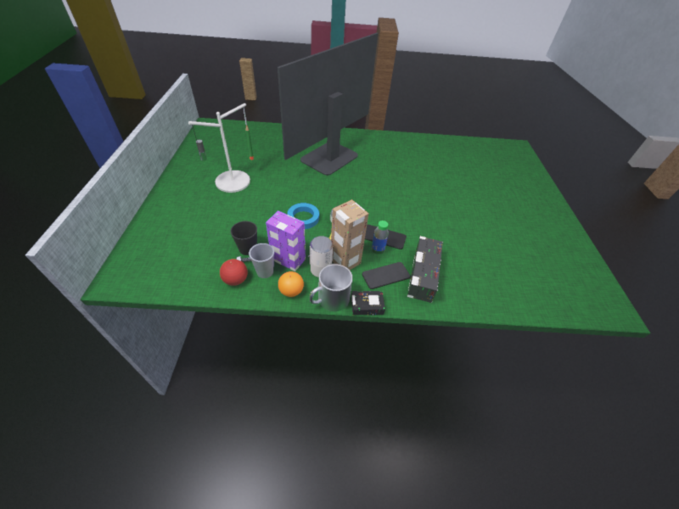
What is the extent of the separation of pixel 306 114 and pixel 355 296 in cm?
69.2

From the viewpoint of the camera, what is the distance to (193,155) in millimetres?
1442

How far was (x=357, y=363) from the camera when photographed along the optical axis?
5.360 ft

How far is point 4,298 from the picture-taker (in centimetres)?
176.2

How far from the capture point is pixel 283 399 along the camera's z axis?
4.930ft

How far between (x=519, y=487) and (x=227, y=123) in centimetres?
201.2

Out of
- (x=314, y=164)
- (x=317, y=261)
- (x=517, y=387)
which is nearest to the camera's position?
(x=317, y=261)

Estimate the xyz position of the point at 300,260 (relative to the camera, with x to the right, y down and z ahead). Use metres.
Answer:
(-0.123, 0.017, 1.055)

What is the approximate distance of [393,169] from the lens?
4.783 ft

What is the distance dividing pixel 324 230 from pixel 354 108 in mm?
597

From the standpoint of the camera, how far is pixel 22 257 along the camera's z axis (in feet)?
6.37

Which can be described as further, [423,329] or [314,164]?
[423,329]

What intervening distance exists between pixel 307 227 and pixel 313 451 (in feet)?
3.00

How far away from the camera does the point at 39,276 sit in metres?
1.86

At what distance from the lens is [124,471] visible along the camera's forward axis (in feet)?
4.25

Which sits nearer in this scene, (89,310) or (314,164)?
(89,310)

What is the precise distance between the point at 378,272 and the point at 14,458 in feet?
5.16

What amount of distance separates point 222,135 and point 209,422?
115.9 centimetres

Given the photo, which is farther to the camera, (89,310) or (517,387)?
(517,387)

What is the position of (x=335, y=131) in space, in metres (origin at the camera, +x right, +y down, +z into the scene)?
(-0.015, -0.495, 1.368)

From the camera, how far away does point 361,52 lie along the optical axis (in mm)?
1278

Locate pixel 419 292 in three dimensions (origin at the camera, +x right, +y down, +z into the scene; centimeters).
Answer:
(23.4, 11.0, 98.7)

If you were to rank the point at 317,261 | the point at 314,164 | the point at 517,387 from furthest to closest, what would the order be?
the point at 517,387, the point at 314,164, the point at 317,261
